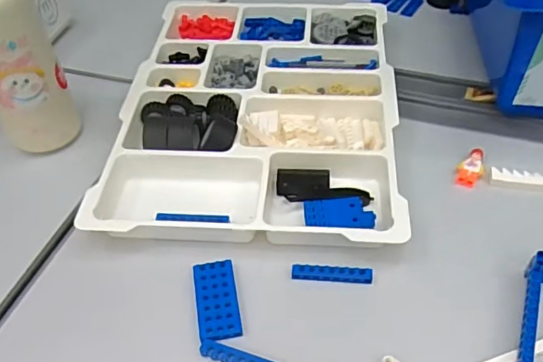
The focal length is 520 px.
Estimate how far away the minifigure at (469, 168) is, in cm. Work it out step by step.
Edges: (483, 151), (455, 184)
Physical span ≈ 4.0 cm
Span in the image = √((483 - 455)² + (184 - 151)²) = 43 px
Distance from the camera = focal length × physical span / span in the image = 520 × 4.0 / 43 = 48.4 cm
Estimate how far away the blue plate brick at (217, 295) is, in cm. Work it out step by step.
Edges: (211, 262), (222, 339)
Physical span ≈ 6.0 cm
Span in the image = √((222 - 211)² + (339 - 262)²) = 78 px
Distance from the camera = focal length × physical span / span in the image = 520 × 6.0 / 78 = 40.0 cm
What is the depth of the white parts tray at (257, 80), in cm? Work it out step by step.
Edges: (75, 214), (410, 212)
Physical span ≈ 33.5 cm
Span in the image = √((410 - 75)² + (214 - 212)²) = 335 px
Distance from the camera = focal length × physical span / span in the image = 520 × 33.5 / 335 = 52.0 cm
